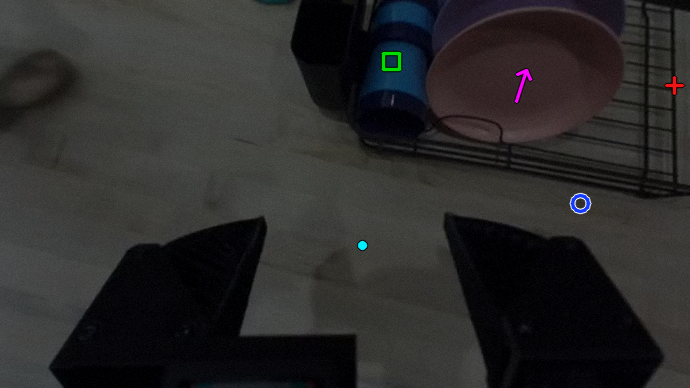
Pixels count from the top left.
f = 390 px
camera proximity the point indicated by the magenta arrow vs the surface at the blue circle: The point indicated by the magenta arrow
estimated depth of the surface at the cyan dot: 17.7 inches
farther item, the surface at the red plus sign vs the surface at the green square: The surface at the red plus sign
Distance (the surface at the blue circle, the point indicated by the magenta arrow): 7.1 inches
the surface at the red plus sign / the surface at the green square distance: 14.6 inches
